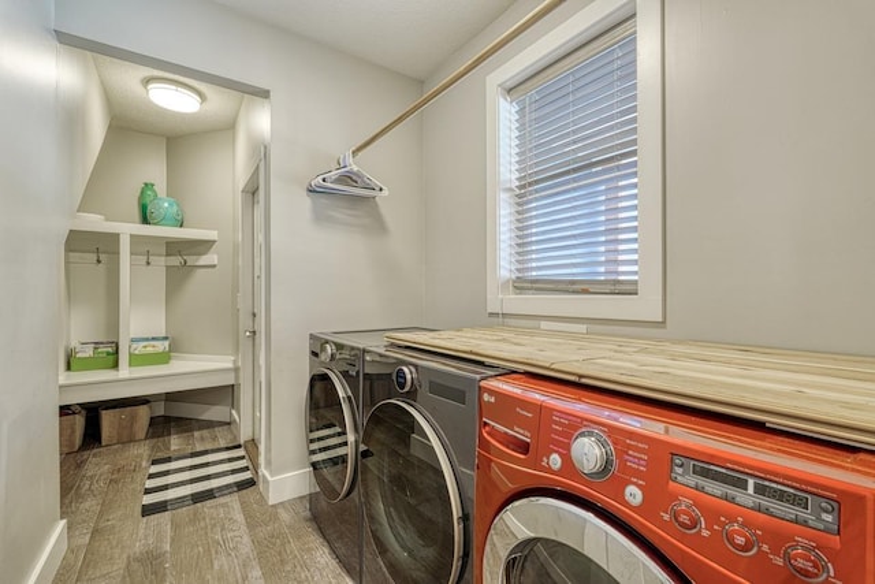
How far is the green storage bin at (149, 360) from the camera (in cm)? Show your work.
Edges: (129, 360), (170, 358)
Actual size: about 34.4 cm
Size in the image = sqrt((170 - 129)^2 + (360 - 358)^2) = 41 px
Focal length: about 390 px
Distance from the camera = focal length * actual size / size in the image = 390 * 34.4 / 41 = 327.2 cm
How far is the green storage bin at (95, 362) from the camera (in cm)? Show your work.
Edges: (68, 364), (117, 362)
Actual size: about 38.4 cm
Size in the image = sqrt((117 - 68)^2 + (364 - 362)^2) = 49 px
Distance from the camera = focal length * actual size / size in the image = 390 * 38.4 / 49 = 305.6 cm
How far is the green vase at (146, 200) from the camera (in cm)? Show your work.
Edges: (153, 182), (140, 222)
Actual size: about 36.5 cm
Size in the image = sqrt((153 - 140)^2 + (222 - 182)^2) = 42 px
Distance from the camera = focal length * actual size / size in the image = 390 * 36.5 / 42 = 338.9 cm
